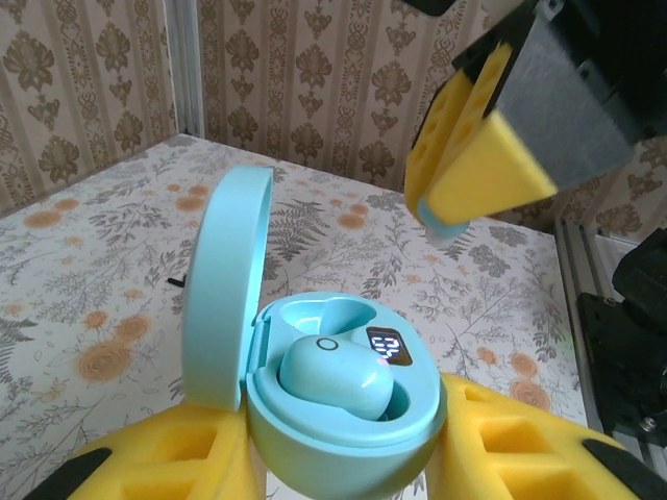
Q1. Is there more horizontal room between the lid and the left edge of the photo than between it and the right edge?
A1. no

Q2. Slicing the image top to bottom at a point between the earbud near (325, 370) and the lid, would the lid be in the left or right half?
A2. left

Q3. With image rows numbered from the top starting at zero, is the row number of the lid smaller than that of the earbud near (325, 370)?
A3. yes

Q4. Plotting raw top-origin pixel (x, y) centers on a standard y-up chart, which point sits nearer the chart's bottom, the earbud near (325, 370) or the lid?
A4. the lid

